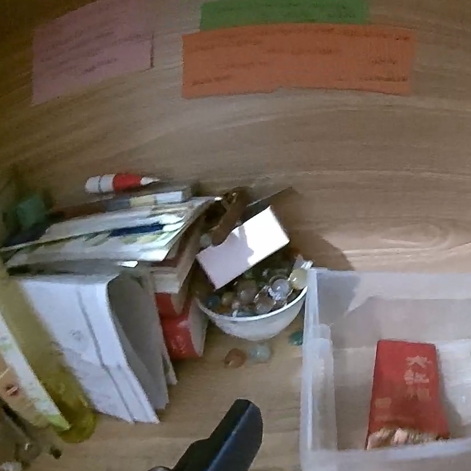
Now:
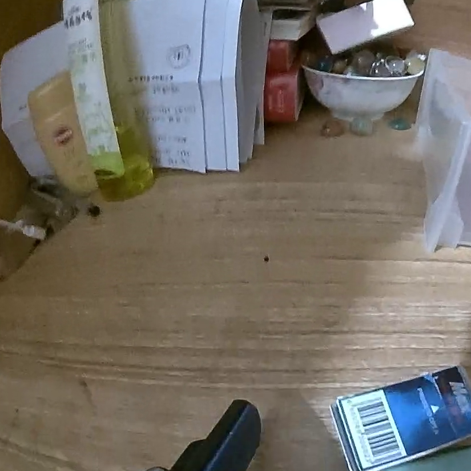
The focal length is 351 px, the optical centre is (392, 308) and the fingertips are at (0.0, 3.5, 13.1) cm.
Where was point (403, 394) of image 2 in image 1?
out of view
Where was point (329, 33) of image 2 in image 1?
[210, 268]
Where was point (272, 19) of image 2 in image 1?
[151, 275]
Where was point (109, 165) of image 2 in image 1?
[56, 422]
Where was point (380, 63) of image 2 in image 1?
[263, 292]
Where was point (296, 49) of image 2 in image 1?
[186, 287]
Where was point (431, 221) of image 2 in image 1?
out of view
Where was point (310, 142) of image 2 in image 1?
[216, 376]
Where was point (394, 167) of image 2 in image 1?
[288, 406]
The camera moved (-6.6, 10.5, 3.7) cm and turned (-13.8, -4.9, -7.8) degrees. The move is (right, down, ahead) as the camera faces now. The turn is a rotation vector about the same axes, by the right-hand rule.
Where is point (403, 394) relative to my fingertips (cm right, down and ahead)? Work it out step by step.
In image 1: out of view, so can't triangulate
Estimated depth: about 11.9 cm
Right of the camera = (x - centre x) * depth / focal length = (403 - 392) * 11.9 / 351 = 0.4 cm
Down from the camera = (y - centre y) * depth / focal length = (394 - 308) * 11.9 / 351 = 2.9 cm
From the fingertips = (right, down, depth) - fingertips = (0.4, 2.9, 11.9) - (0.0, 3.5, 13.1) = (0.4, -0.6, -1.2) cm
Between the fingers? yes
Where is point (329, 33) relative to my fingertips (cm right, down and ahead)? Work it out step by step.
In image 1: (210, 268)
Lens distortion: too large to triangulate
Estimated depth: about 21.0 cm
Right of the camera: about -4.9 cm
Down from the camera: about -21.6 cm
From the fingertips = (right, down, depth) - fingertips = (-4.9, -21.6, 21.0) - (0.0, 3.5, 13.1) = (-4.9, -25.1, 7.9) cm
Between the fingers? no
